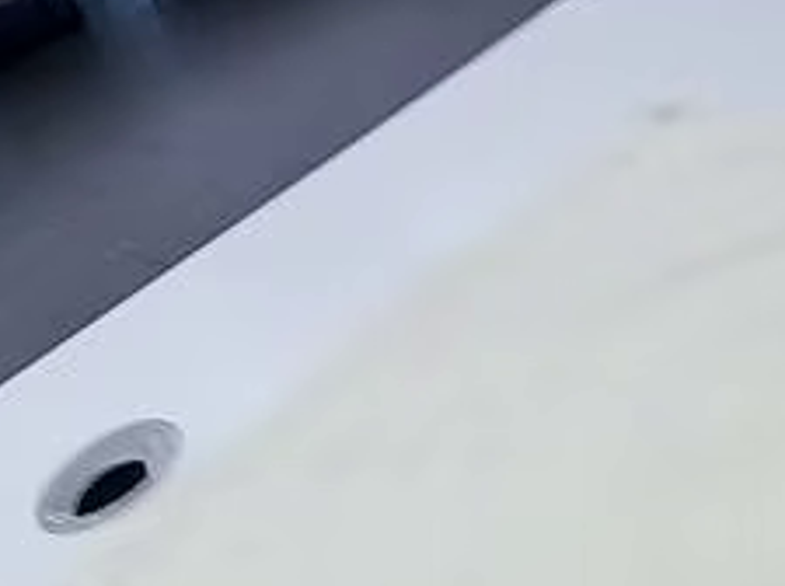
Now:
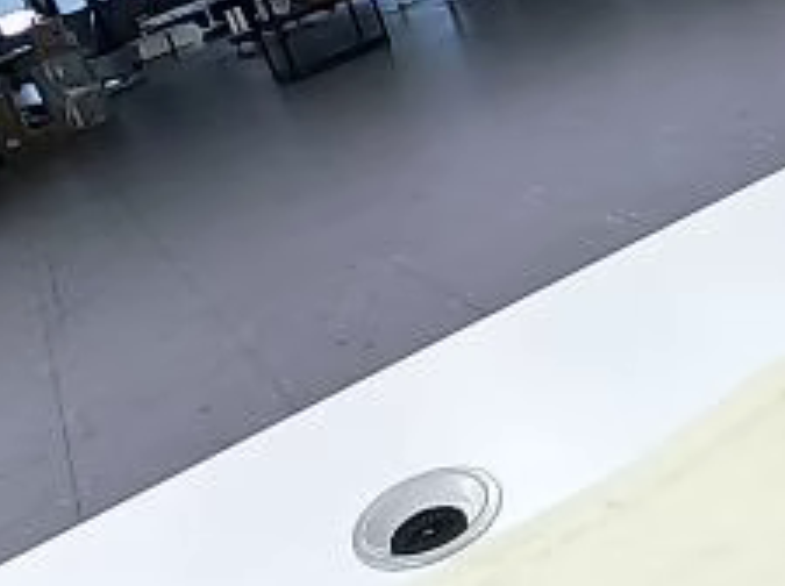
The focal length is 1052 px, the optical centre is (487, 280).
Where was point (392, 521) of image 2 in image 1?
[77, 486]
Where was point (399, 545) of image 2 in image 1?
[83, 508]
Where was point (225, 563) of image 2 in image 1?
out of view
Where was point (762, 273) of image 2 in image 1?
[416, 190]
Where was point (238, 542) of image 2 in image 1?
out of view
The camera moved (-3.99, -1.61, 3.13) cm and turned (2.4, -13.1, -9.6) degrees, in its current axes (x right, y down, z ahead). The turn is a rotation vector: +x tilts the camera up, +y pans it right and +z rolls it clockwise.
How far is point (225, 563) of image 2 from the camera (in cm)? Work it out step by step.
In image 1: out of view, so can't triangulate
Depth ≈ 43.6 cm
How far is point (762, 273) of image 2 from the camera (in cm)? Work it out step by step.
In image 1: (416, 190)
Lens distortion: small
Corrected for the turn = (416, 190) rotated by (-2.4, 13.1, 9.6) degrees = (669, 243)
Disparity in x = 669 - 762 = -93 px
Pixels from centre = 669 - 487 = 182 px
Depth = (focal length · move right - pixels from centre · move ahead) / disparity = (1052 · (-3.99) - 182 · 3.13) / (-93) = (-4197.48 - 569.66) / (-93) = -4767.14 / (-93) = 51.3 cm
